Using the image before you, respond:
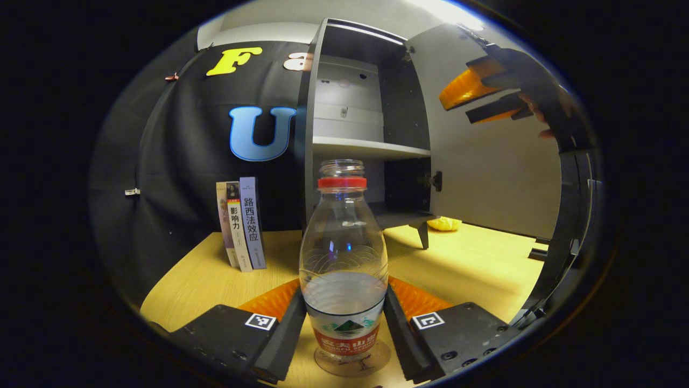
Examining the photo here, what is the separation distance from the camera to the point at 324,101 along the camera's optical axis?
1.882ft

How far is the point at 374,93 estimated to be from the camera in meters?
0.638

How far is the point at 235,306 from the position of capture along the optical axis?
21.4cm

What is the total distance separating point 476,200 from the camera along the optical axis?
319 mm

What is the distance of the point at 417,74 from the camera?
41.5 centimetres

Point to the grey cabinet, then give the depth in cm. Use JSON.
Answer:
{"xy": [372, 145], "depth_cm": 35.0}

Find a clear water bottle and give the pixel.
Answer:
[343,253]

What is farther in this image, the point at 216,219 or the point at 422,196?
the point at 216,219

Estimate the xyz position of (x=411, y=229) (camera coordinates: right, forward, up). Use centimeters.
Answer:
(29.6, 68.7, -16.2)

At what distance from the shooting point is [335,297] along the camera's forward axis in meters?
0.092

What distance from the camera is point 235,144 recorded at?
0.593 m

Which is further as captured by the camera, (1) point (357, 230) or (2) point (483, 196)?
(2) point (483, 196)

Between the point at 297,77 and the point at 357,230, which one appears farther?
the point at 297,77

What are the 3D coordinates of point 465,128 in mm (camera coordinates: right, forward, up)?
(311, 322, 196)

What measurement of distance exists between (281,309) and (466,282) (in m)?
0.412

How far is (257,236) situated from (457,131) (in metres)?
0.579

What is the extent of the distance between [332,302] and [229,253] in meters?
0.383

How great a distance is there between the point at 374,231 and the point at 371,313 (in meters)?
0.069

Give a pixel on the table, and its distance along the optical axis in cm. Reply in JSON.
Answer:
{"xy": [473, 263], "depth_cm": 34.9}

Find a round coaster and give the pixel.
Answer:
(352,365)

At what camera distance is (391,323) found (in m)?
0.082
